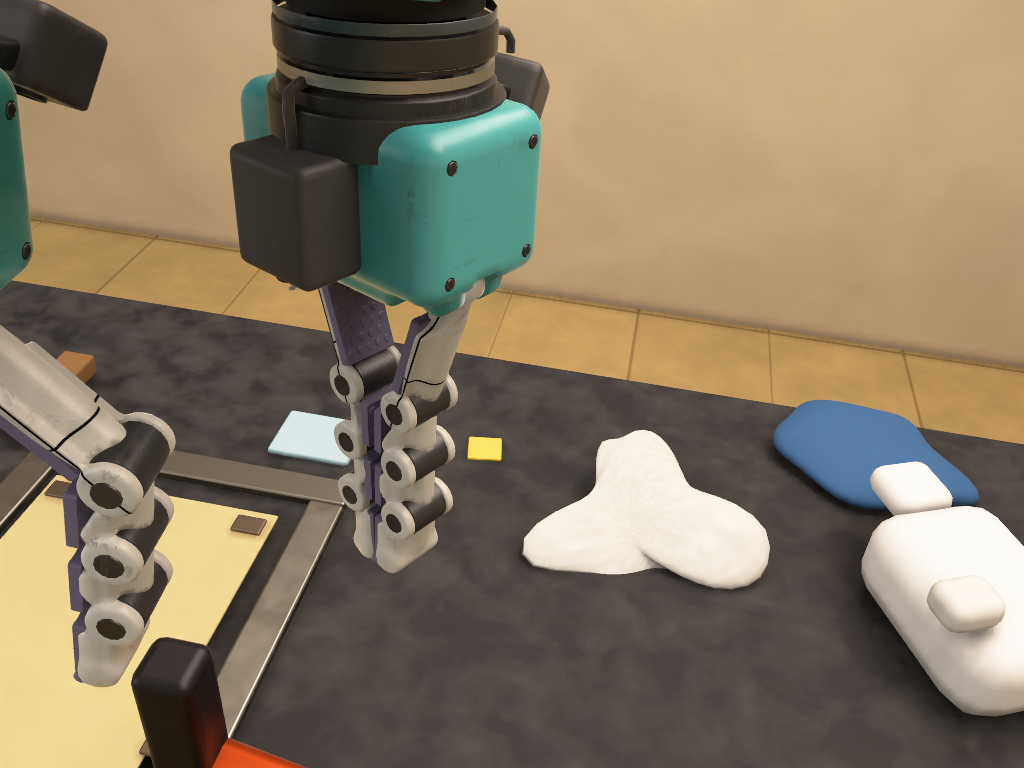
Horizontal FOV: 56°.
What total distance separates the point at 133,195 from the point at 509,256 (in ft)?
9.109

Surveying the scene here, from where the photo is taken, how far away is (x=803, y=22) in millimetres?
2174

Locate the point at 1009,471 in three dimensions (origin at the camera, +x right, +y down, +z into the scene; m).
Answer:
(0.533, 0.094, 1.024)

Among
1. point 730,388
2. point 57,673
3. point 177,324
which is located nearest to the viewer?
point 57,673

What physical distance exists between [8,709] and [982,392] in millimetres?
2377

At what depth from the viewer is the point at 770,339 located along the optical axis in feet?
8.537

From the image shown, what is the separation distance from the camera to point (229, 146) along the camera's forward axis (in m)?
2.633

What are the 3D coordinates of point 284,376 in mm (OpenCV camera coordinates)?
(-256, -8, 1078)

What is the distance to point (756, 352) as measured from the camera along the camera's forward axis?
8.353ft

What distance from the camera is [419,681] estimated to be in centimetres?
76.3

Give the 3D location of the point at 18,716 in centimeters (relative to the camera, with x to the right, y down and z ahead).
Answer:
(-35.9, 24.2, 69.6)

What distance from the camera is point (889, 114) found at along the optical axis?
2.255m

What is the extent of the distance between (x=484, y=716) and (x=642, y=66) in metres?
1.892

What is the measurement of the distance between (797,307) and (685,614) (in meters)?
1.905

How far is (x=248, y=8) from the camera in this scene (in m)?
2.399

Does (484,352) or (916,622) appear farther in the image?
(484,352)

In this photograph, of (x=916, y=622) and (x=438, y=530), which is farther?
(x=438, y=530)

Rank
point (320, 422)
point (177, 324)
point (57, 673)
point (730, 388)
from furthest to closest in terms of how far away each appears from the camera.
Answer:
point (730, 388)
point (177, 324)
point (320, 422)
point (57, 673)

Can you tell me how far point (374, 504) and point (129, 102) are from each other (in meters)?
2.593

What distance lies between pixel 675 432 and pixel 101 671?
32.75 inches

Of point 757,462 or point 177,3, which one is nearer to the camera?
point 757,462

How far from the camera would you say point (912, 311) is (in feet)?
8.311

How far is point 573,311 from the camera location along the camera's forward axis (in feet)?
8.706
